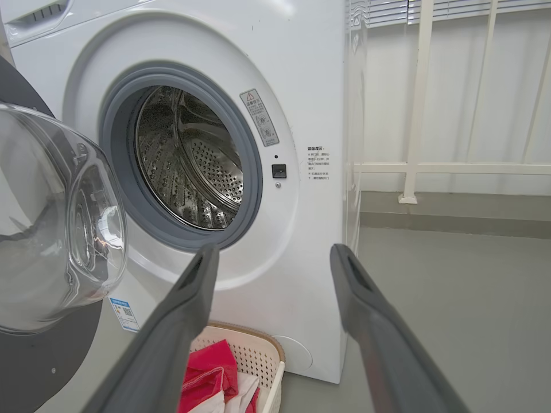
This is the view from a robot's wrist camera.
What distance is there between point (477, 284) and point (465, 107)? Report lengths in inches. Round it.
29 inches

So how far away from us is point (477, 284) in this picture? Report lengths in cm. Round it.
84 centimetres

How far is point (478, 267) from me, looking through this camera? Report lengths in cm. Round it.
92 centimetres

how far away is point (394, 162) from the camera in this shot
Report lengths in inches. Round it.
51 inches

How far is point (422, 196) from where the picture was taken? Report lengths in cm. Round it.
134 centimetres

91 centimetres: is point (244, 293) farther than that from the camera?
no

